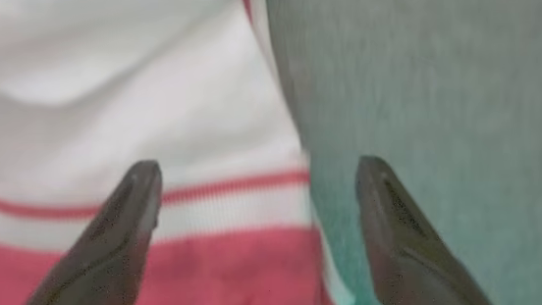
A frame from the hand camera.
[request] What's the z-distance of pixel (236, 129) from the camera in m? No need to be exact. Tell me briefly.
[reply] Approximately 0.13 metres.
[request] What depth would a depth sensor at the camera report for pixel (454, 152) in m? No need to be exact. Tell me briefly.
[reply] About 0.13 metres.
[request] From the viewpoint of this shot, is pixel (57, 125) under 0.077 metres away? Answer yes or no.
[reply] No.
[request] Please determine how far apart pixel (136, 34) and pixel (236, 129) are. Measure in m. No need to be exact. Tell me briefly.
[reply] They're about 0.04 metres apart.
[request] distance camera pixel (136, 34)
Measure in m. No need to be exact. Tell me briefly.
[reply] The depth is 0.13 metres.
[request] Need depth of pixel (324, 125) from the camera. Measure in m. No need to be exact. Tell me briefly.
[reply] Roughly 0.13 metres.
